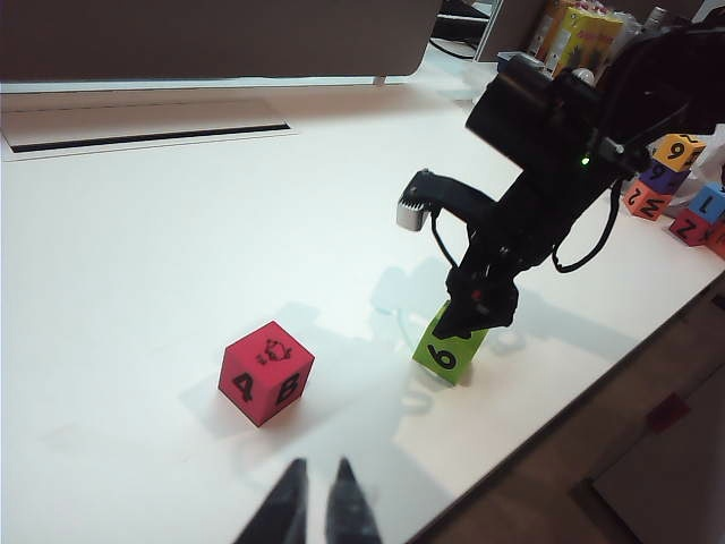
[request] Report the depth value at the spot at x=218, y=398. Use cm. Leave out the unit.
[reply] 42.0
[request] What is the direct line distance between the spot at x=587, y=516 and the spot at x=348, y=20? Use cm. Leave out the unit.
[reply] 125.9
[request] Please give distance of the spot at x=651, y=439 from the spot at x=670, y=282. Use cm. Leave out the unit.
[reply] 58.0
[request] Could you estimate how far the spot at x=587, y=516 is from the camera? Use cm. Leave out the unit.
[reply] 129.3
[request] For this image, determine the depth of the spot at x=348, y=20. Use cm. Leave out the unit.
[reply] 90.0
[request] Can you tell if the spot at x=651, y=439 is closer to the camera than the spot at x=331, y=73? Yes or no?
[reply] No
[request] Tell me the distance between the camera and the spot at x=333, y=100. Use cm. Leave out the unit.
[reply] 95.0
